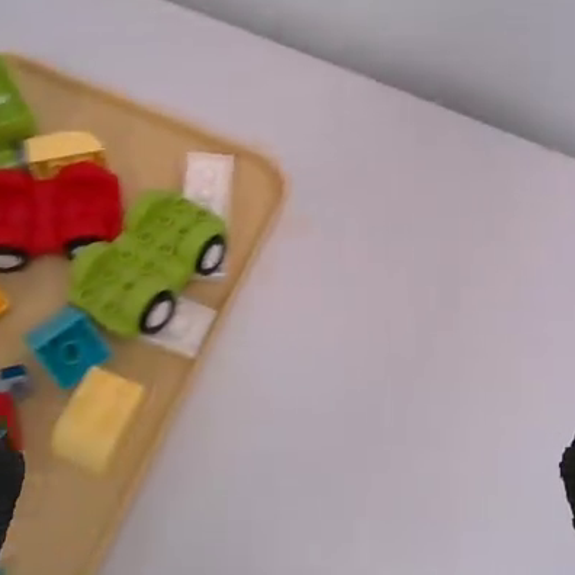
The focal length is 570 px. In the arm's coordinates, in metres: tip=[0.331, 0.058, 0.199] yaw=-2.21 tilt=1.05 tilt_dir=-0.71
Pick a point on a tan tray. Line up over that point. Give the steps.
Tan tray: at (68, 510)
Going straight down, the gripper lands at: (232, 565)
Error right in the image: about -0.085 m
Error up in the image: about 0.023 m
Image right, in the arm's axes = (cos(yaw), sin(yaw)) = (cos(-2.21), sin(-2.21)) = (-0.597, -0.803)
Image up, in the arm's axes = (-sin(yaw), cos(yaw)) = (0.803, -0.597)
Move = error right * image right + error up * image up = -0.085 * (-0.597, -0.803) + 0.023 * (0.803, -0.597) = (0.069, 0.055) m
New position = tip + move = (0.331, 0.058) + (0.069, 0.055) = (0.400, 0.113) m
Distance to move = sqrt(0.069^2 + 0.055^2) = 0.088 m
Lined up before the move (within 0.02 m)? 0.088 >= 0.02, so no
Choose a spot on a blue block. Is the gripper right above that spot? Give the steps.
Blue block: at (66, 343)
Going straight down, the gripper lands at: (232, 565)
Error right in the image: about -0.098 m
Error up in the image: about 0.104 m
Image right, in the arm's axes = (cos(yaw), sin(yaw)) = (cos(-2.21), sin(-2.21)) = (-0.597, -0.803)
Image up, in the arm's axes = (-sin(yaw), cos(yaw)) = (0.803, -0.597)
Move = error right * image right + error up * image up = -0.098 * (-0.597, -0.803) + 0.104 * (0.803, -0.597) = (0.142, 0.017) m
New position = tip + move = (0.331, 0.058) + (0.142, 0.017) = (0.473, 0.075) m
Distance to move = sqrt(0.142^2 + 0.017^2) = 0.143 m
Lined up (within 0.02 m)? 0.143 >= 0.02, so no
